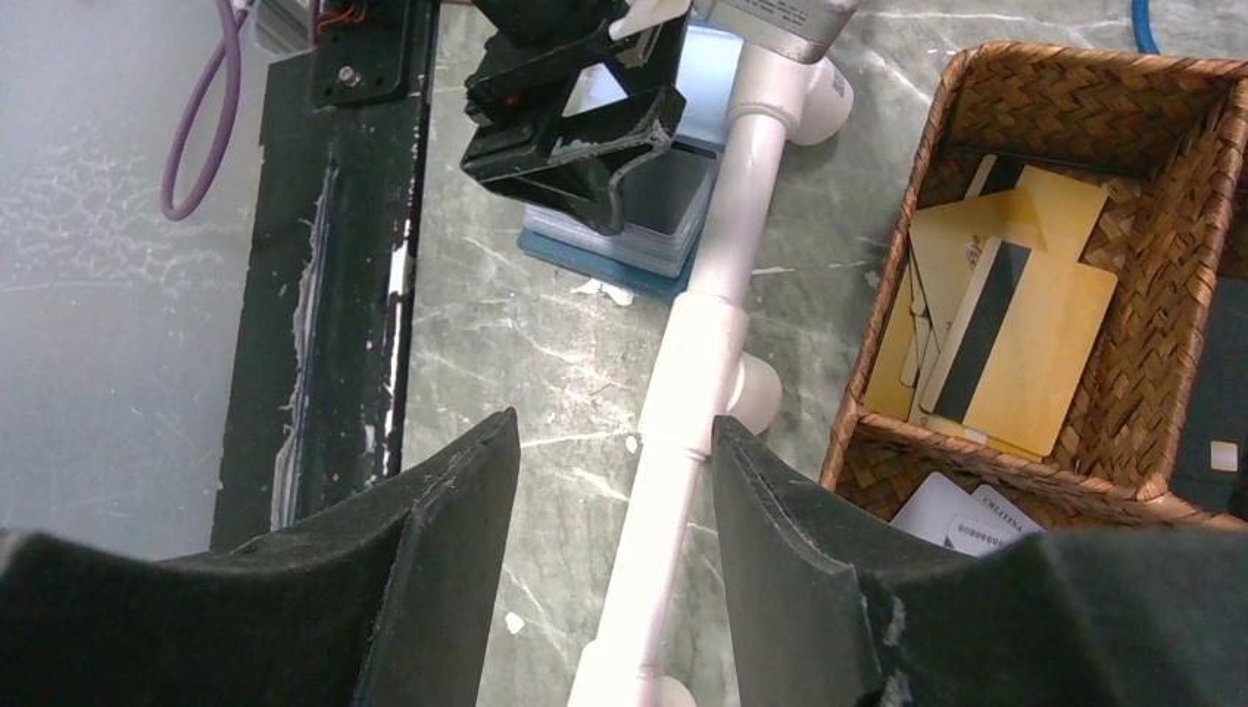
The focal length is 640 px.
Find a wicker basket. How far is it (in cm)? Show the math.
Pixel: (1129, 121)
Endpoints: (1034, 44), (1034, 514)
Size in pixels = 514 - 44 = 470 px
Physical size ≈ 18.5 cm
Distance from the camera = focal length * physical size / size in pixels = 640 * 18.5 / 470 = 25.2 cm
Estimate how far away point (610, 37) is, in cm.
20.3
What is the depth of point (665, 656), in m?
0.295
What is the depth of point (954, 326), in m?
0.287
